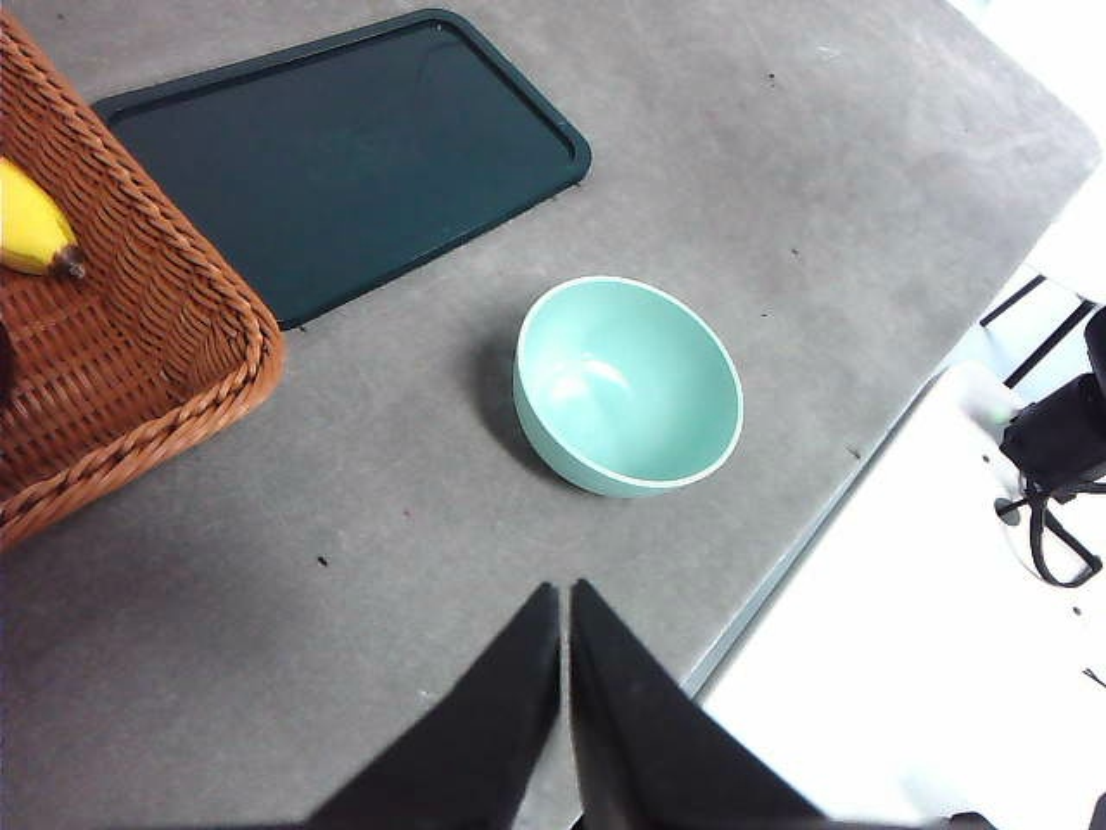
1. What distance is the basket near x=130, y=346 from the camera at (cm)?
35.4 centimetres
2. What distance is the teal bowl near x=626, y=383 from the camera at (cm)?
44.9 centimetres
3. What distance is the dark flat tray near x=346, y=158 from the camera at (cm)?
45.8 centimetres
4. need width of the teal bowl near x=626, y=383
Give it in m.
0.121 metres
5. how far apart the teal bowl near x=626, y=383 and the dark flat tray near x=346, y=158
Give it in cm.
20.9 centimetres
